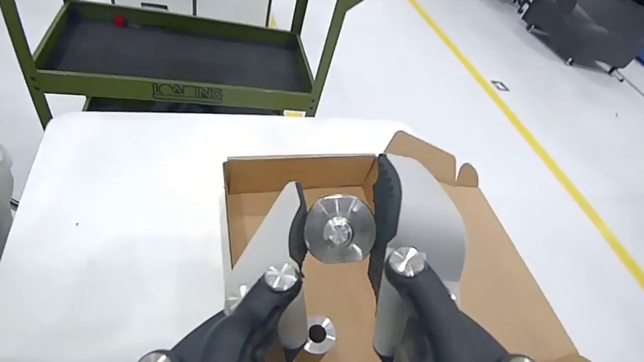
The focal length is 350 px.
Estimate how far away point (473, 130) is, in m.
1.89
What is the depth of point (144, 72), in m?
0.85
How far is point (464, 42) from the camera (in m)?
2.74
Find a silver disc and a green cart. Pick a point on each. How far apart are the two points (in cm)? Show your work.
Silver disc: at (340, 230), depth ≈ 11.1 cm
Green cart: at (120, 56), depth ≈ 85.8 cm
Difference across the image ≈ 67.4 cm
Depth difference = 85.8 - 11.1 = 74.7 cm
Distance = sqrt(difference across the image^2 + depth difference^2) = sqrt(67.4^2 + 74.7^2) = 100.6 cm
